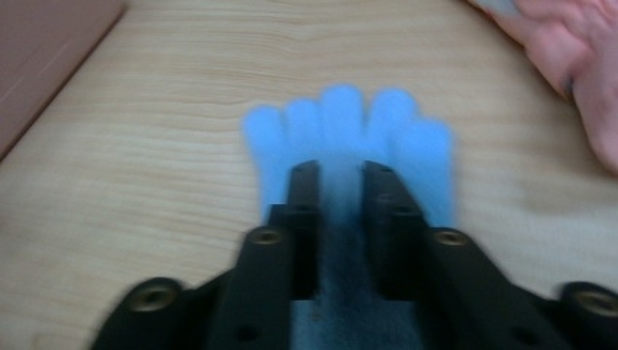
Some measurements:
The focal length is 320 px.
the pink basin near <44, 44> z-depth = 20.2cm
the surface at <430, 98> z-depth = 14.4cm
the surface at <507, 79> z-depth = 14.0cm
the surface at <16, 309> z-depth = 13.7cm
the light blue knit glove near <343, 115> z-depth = 12.8cm
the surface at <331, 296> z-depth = 8.5cm
